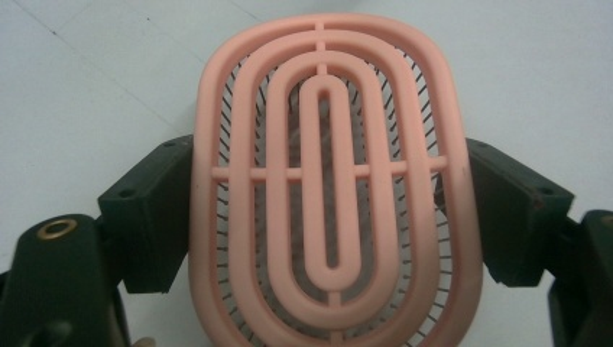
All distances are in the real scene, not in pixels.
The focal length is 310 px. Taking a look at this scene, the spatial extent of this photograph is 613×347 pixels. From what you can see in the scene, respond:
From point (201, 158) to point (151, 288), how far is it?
0.032 m

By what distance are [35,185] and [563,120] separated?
0.209 metres

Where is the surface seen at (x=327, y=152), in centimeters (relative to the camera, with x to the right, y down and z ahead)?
(0.7, -0.7, 10.7)

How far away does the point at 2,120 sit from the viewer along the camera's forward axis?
0.125 metres

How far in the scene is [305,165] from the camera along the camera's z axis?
79 millimetres

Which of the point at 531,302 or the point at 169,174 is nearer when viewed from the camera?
the point at 169,174

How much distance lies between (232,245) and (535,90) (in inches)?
5.37

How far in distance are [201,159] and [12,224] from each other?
0.304ft

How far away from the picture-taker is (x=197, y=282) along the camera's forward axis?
7.4 centimetres

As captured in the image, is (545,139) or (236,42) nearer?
(236,42)

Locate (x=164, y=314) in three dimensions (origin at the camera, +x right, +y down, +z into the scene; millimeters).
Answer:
(-49, 48, 107)

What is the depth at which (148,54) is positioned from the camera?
5.24 inches

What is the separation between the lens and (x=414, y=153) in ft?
0.255

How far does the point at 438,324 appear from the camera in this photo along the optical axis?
0.074 m

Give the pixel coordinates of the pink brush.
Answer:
[328,188]

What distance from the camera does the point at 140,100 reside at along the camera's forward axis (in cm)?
12.8

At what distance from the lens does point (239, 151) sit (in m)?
0.079

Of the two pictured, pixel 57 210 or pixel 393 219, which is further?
pixel 57 210
